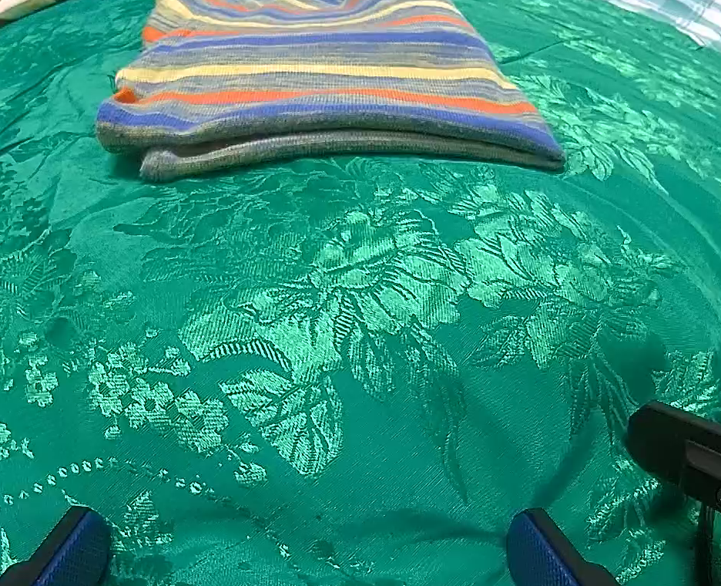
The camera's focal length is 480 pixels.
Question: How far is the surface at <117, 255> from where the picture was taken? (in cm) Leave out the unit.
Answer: 13.4

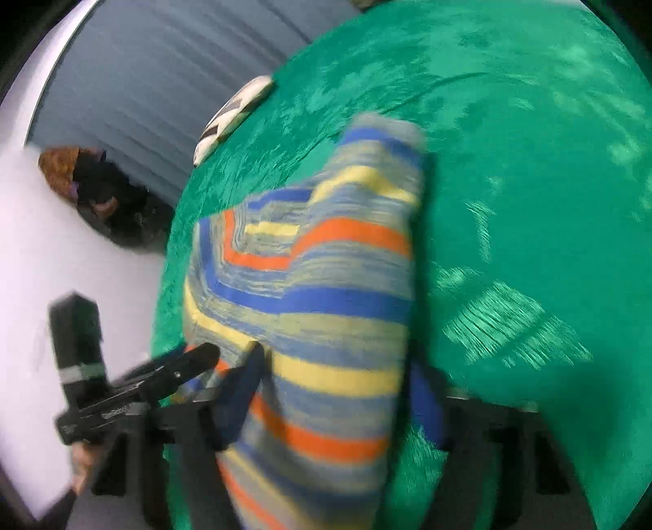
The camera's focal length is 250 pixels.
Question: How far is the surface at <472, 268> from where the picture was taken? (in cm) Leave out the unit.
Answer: 8.5

